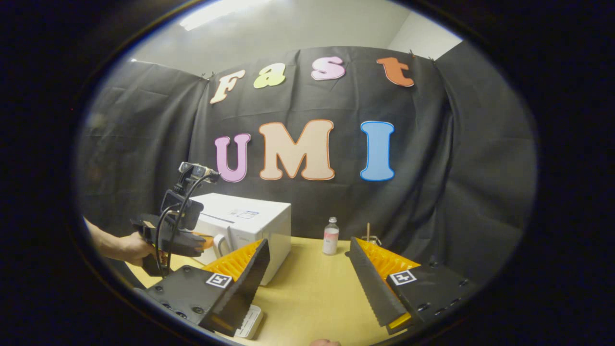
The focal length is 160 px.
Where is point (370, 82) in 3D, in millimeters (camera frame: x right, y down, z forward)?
(317, -550, 598)

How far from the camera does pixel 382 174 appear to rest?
2.032 feet

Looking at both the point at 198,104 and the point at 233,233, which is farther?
the point at 198,104

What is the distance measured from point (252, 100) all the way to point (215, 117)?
1.045ft

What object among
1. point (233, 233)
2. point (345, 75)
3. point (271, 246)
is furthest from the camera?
point (345, 75)

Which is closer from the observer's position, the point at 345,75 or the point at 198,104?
the point at 345,75

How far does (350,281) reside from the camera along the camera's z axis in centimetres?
37.2

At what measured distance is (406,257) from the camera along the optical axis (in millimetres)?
605

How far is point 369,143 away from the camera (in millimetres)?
626

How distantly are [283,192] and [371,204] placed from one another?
0.419 meters

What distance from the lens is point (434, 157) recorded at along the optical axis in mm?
547

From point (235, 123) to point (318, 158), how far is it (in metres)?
0.565

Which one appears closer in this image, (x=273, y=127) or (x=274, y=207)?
(x=274, y=207)

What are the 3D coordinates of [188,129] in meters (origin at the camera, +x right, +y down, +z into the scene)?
(-0.951, -0.426, 0.881)

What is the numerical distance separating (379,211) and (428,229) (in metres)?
0.334

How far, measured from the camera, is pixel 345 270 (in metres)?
0.442

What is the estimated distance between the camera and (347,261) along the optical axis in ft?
1.634

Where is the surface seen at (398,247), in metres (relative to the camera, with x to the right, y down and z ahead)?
(0.478, 0.427, 0.629)

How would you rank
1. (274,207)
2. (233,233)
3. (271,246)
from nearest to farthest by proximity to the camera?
(233,233) < (271,246) < (274,207)

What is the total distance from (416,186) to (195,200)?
95.2cm

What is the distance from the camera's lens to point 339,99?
2.114 feet

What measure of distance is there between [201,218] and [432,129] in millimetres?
995

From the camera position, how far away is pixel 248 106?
0.773 meters
